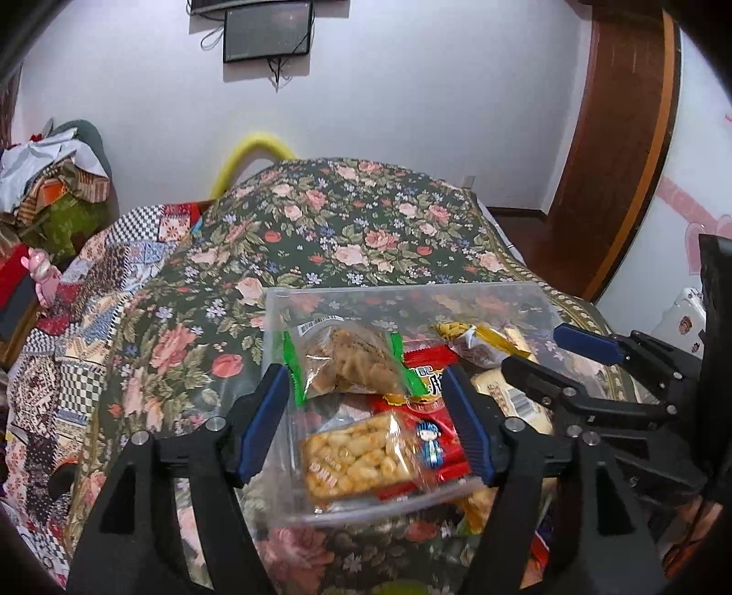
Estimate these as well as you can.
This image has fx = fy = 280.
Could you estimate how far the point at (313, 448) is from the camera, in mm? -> 159mm
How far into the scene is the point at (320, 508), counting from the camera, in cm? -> 14.4cm
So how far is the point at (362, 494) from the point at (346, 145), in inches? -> 58.6in
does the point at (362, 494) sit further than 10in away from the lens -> no
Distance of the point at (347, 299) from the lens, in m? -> 0.212m
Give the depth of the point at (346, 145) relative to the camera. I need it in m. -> 1.318m
